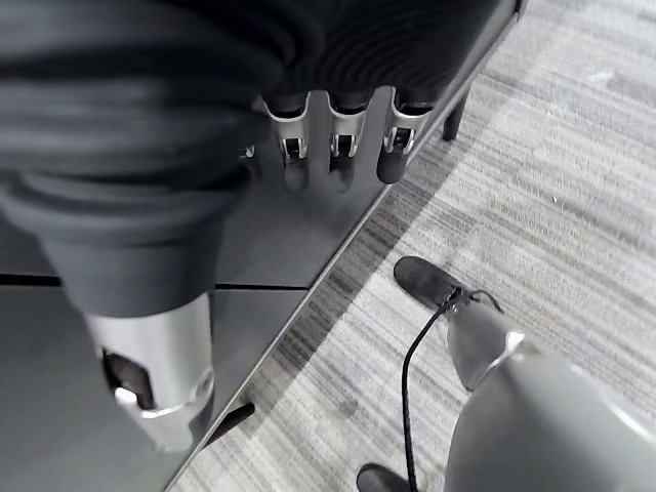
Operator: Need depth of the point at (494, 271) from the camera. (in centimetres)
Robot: 55.6
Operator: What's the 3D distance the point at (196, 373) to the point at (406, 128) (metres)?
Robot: 0.125
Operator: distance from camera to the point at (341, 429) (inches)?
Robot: 23.9
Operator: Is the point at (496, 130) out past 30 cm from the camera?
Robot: yes
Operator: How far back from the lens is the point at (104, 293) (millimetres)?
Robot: 61
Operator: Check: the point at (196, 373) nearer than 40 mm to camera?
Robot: no
